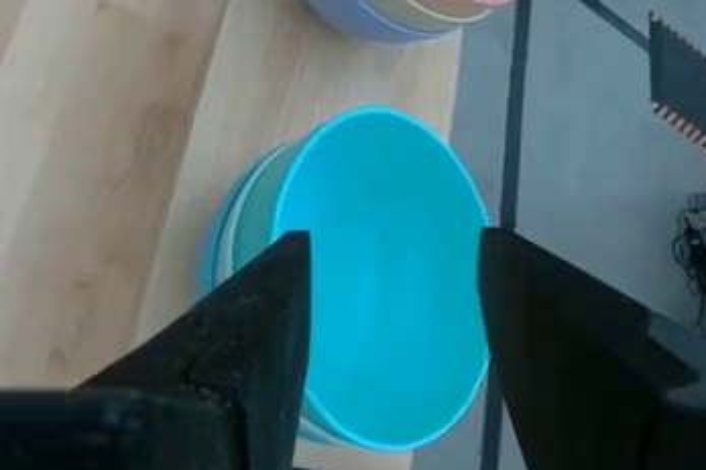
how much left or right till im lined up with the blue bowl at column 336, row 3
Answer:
left: 0.6 cm
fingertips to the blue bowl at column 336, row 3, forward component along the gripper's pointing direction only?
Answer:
29.7 cm
